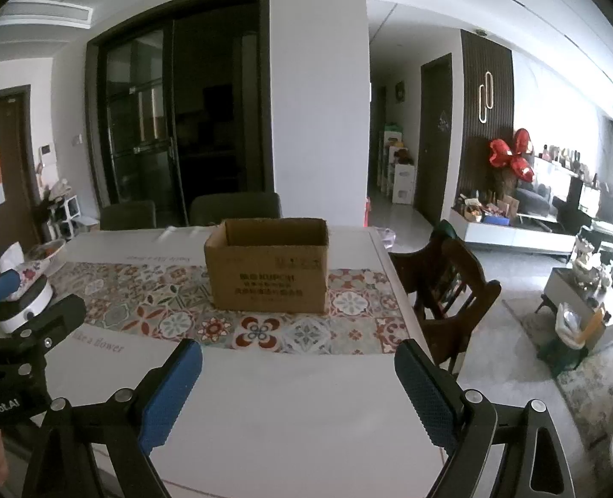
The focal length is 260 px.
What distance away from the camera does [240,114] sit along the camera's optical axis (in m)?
1.629

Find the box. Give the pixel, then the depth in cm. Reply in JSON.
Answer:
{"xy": [269, 266], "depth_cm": 47.5}

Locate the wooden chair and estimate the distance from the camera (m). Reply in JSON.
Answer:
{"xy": [448, 288], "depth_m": 0.689}

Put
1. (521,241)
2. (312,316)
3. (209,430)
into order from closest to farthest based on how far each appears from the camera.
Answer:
1. (209,430)
2. (312,316)
3. (521,241)

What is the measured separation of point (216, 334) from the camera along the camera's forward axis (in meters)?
0.468

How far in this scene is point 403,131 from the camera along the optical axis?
3778 millimetres

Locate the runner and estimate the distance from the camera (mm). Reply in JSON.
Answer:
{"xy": [167, 313], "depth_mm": 516}

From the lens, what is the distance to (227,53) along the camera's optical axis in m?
1.423

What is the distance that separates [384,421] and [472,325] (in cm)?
35.8

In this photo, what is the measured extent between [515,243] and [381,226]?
1.577 meters

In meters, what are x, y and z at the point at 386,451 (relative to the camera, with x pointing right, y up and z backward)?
(0.109, -0.267, -0.262)

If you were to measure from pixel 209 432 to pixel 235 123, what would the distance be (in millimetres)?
1826

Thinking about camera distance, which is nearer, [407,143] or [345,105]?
[345,105]

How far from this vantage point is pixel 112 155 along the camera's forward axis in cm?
164.7

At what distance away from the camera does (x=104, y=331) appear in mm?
443

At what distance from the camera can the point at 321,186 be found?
1.662 metres

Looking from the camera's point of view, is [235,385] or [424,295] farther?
[424,295]

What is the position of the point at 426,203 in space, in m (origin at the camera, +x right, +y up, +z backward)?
(1.576, 0.610, -3.166)

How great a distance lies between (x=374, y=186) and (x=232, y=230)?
409.9 centimetres

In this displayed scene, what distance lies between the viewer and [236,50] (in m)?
1.415
